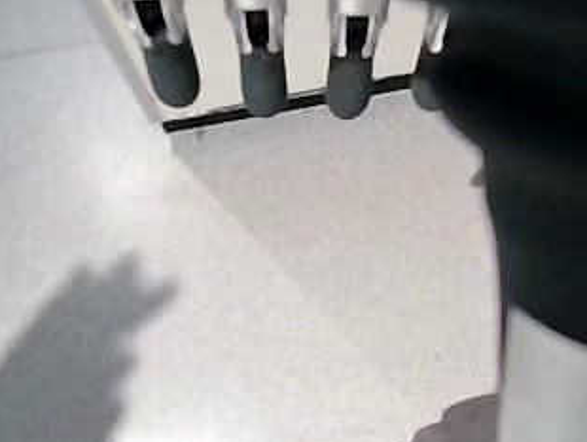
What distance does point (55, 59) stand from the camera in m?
0.72

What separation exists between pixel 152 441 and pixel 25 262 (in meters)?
0.24

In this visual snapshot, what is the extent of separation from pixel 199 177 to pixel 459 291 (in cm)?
28.8

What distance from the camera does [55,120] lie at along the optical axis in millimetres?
682

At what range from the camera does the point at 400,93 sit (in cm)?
62.5

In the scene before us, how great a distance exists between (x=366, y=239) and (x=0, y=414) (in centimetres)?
38.5

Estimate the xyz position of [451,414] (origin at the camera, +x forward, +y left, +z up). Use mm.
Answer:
(474, -136, -165)

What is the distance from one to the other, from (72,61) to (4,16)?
120mm

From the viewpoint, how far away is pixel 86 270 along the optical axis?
590mm

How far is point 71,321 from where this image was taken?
567mm

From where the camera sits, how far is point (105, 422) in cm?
51.6

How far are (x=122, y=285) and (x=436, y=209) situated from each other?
318mm

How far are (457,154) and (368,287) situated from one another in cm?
16.4

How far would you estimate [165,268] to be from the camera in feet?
1.90

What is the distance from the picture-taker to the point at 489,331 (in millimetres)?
505

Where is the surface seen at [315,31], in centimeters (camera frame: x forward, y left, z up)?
(52.6, -2.0, 15.8)

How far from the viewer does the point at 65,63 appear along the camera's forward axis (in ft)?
2.34

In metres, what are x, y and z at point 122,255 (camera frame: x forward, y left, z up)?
(0.592, 0.173, -0.036)
